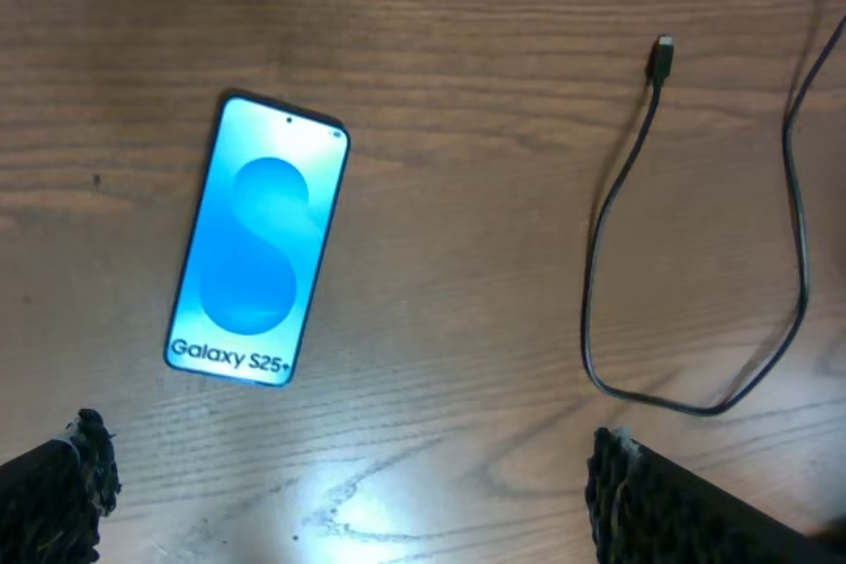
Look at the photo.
How far forward is the phone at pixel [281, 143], measured from the fingertips along where the gripper points (mm)? Just the number.
222

Where is the phone vertically relative to where my hand is pointing, in the wrist camera image (mm)? Just the number. Use signs: + is up.
16

Should the end effector go left or right so it's aligned with the phone?
left

